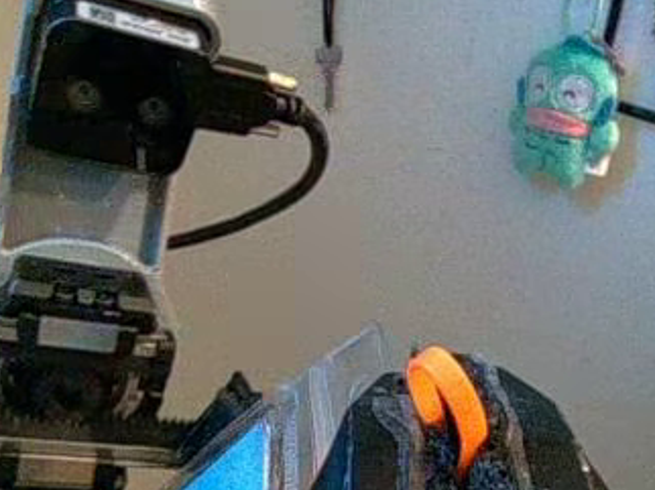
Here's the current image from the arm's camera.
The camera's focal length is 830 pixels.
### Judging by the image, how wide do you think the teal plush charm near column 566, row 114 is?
~7.1 centimeters

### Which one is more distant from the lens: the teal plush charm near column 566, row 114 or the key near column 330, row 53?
The key

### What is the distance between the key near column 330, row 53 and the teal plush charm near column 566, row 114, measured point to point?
~20.2 centimeters

